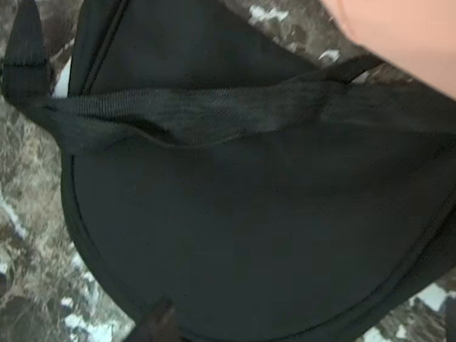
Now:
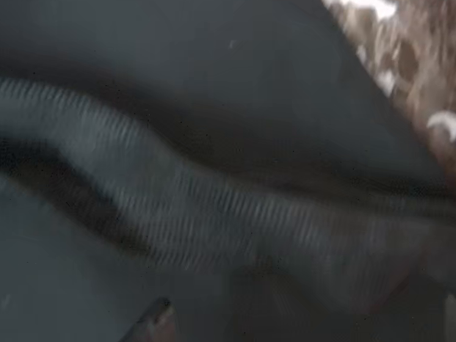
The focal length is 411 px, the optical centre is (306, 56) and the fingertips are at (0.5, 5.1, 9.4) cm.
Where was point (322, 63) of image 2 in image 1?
[252, 49]
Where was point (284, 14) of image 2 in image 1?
[229, 34]
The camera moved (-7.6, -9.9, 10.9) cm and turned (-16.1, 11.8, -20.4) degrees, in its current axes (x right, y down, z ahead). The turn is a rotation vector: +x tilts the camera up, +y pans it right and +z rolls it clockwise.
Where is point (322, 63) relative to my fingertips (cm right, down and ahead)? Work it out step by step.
In image 1: (252, 49)
Lens distortion: small
Corrected for the turn = (252, 49) rotated by (16.1, -11.8, 20.4) degrees = (187, -108)
Disparity in y = -108 - 63 = -171 px
Pixels from centre = -108 - 56 = -164 px
Depth = (focal length × move down - pixels from centre × move ahead) / disparity = (411 × (-9.9) - (-164) × 10.9) / (-171) = (-4068.9 - (-1787.6)) / (-171) = -2281.3 / (-171) = 13.3 cm
Right of the camera = (x - centre x) × depth / focal length = (322 - 306) × 13.3 / 411 = 0.5 cm
Down from the camera = (y - centre y) × depth / focal length = (63 - 56) × 13.3 / 411 = 0.2 cm
From the fingertips = (right, down, depth) - fingertips = (0.5, 0.2, 13.3) - (0.5, 5.1, 9.4) = (0.0, -4.9, 3.9) cm
Between the fingers? no
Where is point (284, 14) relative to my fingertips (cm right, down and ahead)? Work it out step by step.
In image 1: (229, 34)
Lens distortion: small
Corrected for the turn = (229, 34) rotated by (16.1, -11.8, 20.4) degrees = (166, -136)
Disparity in y = -136 - 14 = -150 px
Pixels from centre = -136 - 56 = -192 px
Depth = (focal length × move down - pixels from centre × move ahead) / disparity = (411 × (-9.9) - (-192) × 10.9) / (-150) = (-4068.9 - (-2092.8)) / (-150) = -1976.1 / (-150) = 13.2 cm
Right of the camera = (x - centre x) × depth / focal length = (284 - 306) × 13.2 / 411 = -0.7 cm
Down from the camera = (y - centre y) × depth / focal length = (14 - 56) × 13.2 / 411 = -1.3 cm
From the fingertips = (right, down, depth) - fingertips = (-0.7, -1.3, 13.2) - (0.5, 5.1, 9.4) = (-1.2, -6.4, 3.8) cm
Between the fingers? no
